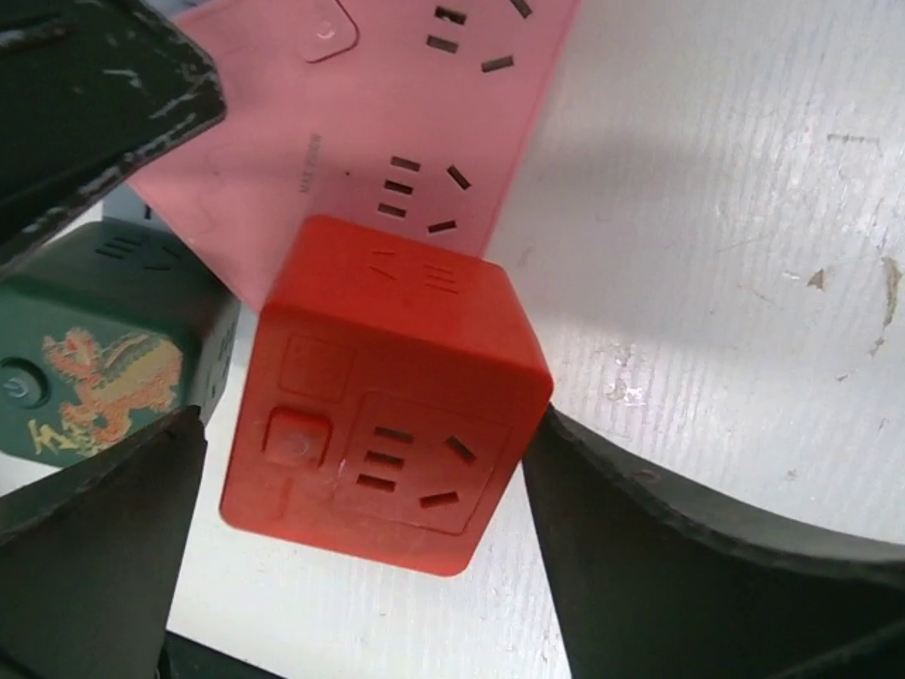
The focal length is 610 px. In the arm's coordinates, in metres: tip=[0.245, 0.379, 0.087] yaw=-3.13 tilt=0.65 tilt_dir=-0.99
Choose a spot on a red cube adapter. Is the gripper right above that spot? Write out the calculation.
Red cube adapter: at (388, 396)
Where the gripper would land: (361, 410)
Error right in the picture ≈ 0.017 m
Error up in the picture ≈ 0.019 m
Picture right, in the arm's axes = (cos(yaw), sin(yaw)) = (cos(-3.13), sin(-3.13)) = (-1.000, -0.012)
Picture up, in the arm's axes = (-sin(yaw), cos(yaw)) = (0.012, -1.000)
Move = error right × picture right + error up × picture up = 0.017 × (-1.000, -0.012) + 0.019 × (0.012, -1.000) = (-0.017, -0.019) m
New position = tip + move = (0.245, 0.379) + (-0.017, -0.019) = (0.228, 0.360) m
Distance to move = √((-0.017)² + (-0.019)²) = 0.025 m
Lined up (within 0.02 m)? 0.025 ≥ 0.02, so no
